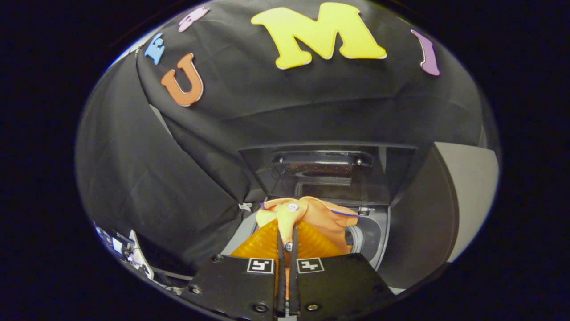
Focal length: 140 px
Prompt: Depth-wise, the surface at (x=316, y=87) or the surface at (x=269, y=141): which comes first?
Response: The surface at (x=316, y=87).

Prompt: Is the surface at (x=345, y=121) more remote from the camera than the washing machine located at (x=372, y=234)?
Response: Yes.

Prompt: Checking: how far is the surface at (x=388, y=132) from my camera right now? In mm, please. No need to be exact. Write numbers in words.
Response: Five hundred nine millimetres.

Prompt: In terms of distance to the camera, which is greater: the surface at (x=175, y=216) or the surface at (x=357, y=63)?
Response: The surface at (x=175, y=216).

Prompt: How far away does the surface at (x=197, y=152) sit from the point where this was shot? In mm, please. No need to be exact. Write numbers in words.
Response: Eight hundred sixteen millimetres.

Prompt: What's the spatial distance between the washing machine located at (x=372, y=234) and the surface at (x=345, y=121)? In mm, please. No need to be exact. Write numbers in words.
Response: Four hundred sixty-seven millimetres.

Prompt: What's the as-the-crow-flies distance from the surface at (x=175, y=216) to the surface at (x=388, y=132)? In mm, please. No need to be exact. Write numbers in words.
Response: One thousand four hundred thirteen millimetres.

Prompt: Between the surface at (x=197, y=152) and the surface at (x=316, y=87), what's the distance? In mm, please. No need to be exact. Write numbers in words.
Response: Eight hundred forty-two millimetres.

